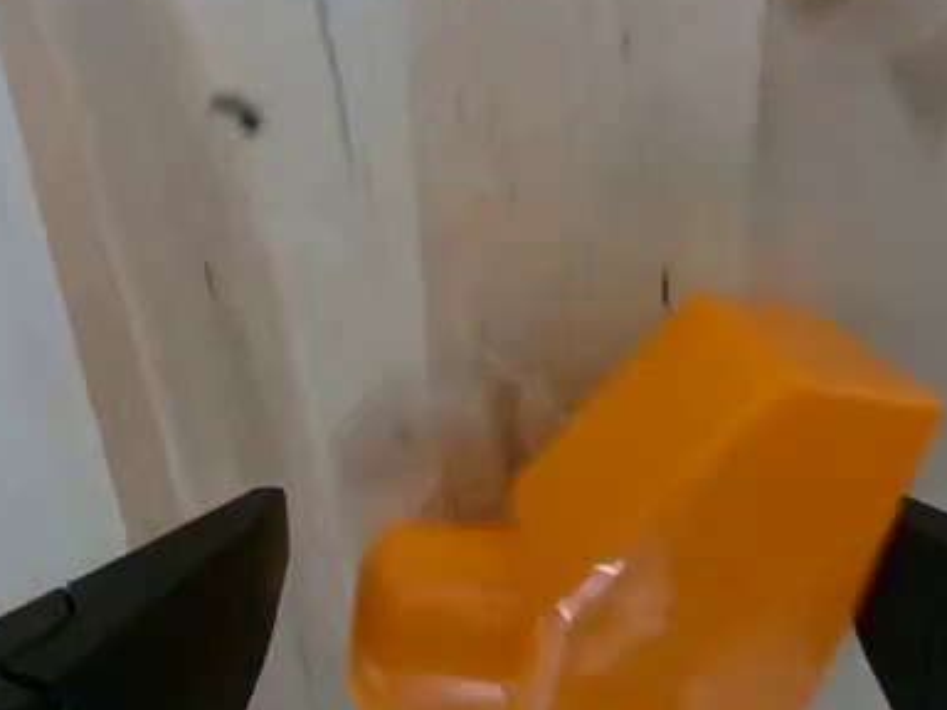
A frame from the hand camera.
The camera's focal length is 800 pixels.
The scene depth at the small orange block seen at (x=610, y=627) is 9 cm.
